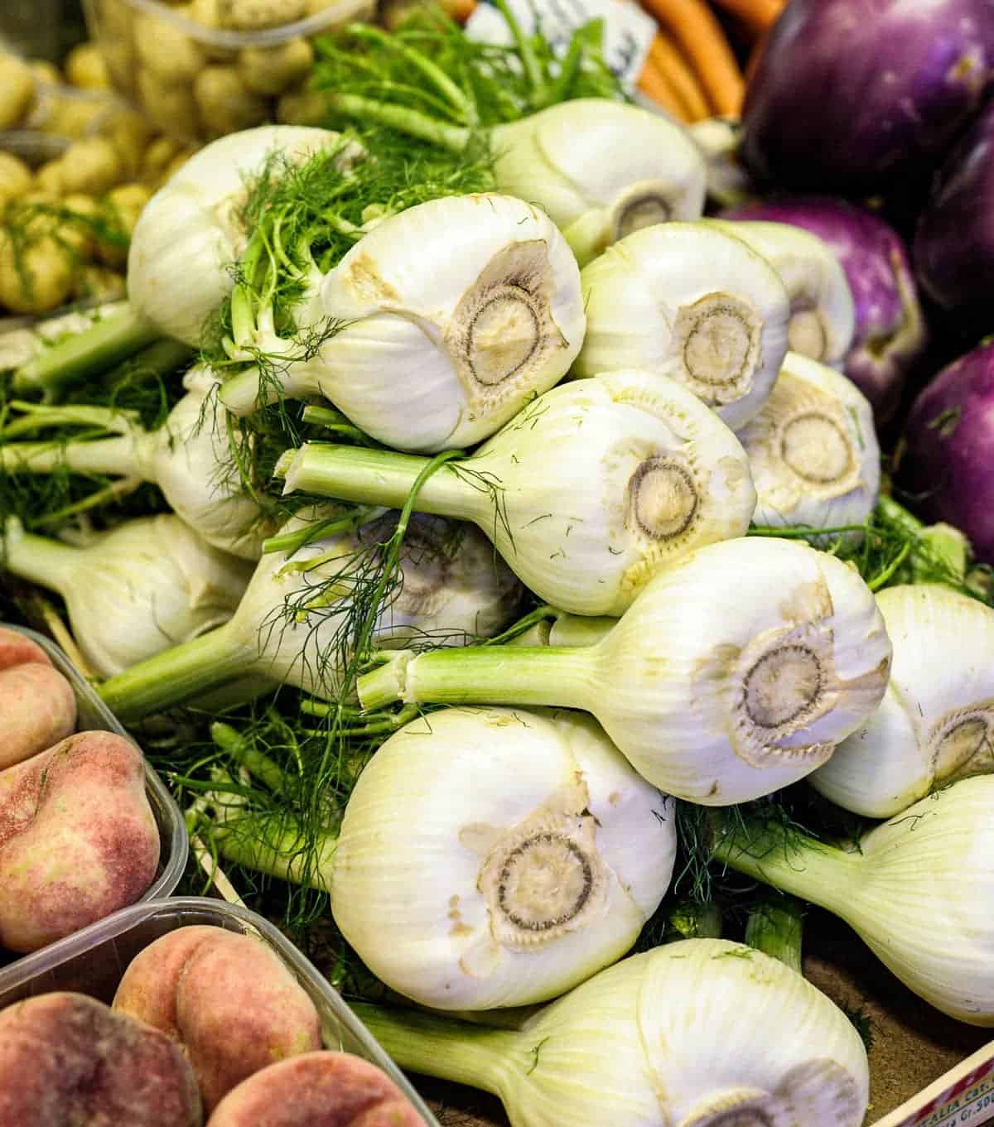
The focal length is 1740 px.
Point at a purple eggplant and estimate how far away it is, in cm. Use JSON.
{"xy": [869, 289], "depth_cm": 78.5}
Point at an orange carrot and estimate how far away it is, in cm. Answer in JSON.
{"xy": [678, 77], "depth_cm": 104.3}
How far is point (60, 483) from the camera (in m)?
0.726
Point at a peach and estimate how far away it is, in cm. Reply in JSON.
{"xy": [219, 1003], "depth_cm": 50.3}
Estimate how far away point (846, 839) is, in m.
0.603
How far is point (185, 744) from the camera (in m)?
0.670
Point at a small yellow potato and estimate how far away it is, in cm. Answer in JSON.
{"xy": [275, 65], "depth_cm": 84.3}
